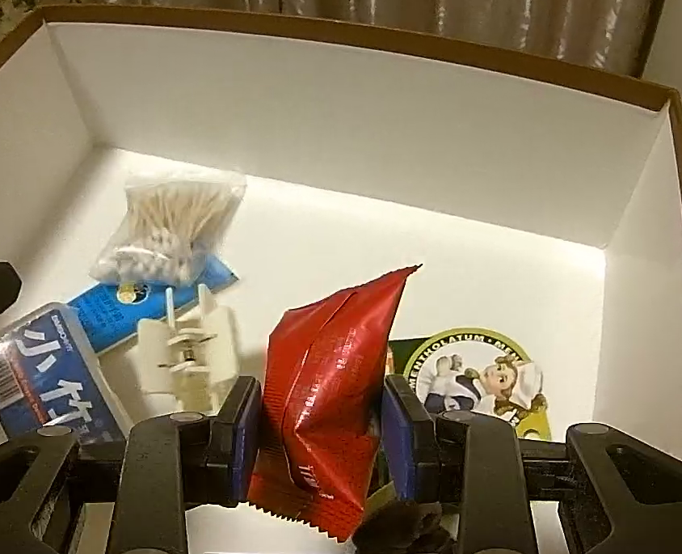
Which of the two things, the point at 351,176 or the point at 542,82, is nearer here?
the point at 542,82

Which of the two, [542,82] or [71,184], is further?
[71,184]

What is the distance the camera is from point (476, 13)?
1.189 metres

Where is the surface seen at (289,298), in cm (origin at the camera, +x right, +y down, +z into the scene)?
(-2.6, 1.1, 31.0)

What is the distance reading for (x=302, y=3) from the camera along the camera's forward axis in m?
1.248

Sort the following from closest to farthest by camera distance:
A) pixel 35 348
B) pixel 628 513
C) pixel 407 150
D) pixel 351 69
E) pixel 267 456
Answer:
pixel 628 513 → pixel 267 456 → pixel 35 348 → pixel 351 69 → pixel 407 150

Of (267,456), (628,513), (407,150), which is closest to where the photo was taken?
(628,513)

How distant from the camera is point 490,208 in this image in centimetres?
32.0

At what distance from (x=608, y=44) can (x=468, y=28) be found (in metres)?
0.314

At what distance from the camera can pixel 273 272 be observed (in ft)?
1.048

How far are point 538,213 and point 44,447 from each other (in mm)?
280

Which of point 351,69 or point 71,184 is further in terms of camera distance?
point 71,184

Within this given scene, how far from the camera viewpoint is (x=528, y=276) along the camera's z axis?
311 millimetres

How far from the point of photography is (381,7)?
1.233 metres

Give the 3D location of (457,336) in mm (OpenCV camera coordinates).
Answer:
(57, 29, 293)

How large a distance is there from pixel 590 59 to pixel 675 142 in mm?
1074

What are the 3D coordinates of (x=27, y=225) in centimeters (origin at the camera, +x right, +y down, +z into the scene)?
(-18.9, -2.9, 32.8)

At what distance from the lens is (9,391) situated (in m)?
0.228

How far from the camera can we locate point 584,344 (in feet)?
0.942

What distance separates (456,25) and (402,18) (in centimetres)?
12.2

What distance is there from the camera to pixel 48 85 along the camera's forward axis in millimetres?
317

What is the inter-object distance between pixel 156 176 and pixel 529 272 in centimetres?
23.0

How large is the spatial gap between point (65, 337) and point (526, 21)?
1169 mm
